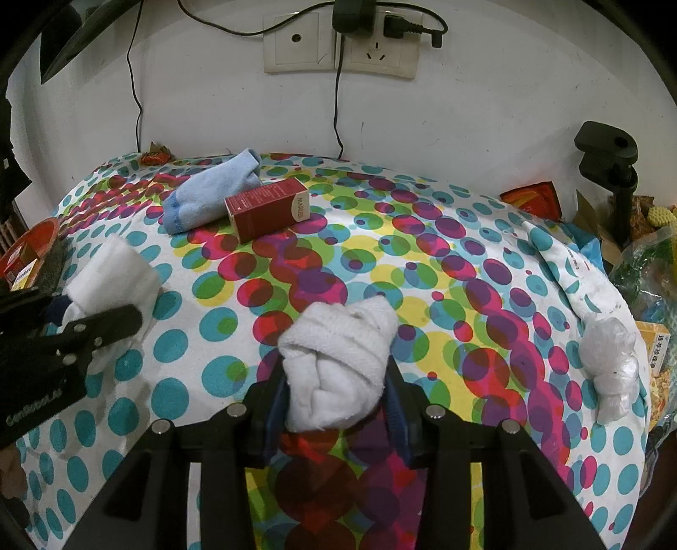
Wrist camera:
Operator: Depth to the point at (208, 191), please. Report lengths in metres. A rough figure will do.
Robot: 0.19 m.
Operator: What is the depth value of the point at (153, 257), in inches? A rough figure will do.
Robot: 7 in.
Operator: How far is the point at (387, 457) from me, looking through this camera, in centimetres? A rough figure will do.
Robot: 10 cm.
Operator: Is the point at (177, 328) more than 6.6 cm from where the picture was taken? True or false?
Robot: True.
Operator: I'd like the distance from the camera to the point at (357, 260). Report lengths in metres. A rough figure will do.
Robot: 0.18 m.
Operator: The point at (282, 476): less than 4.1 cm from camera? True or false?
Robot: False.
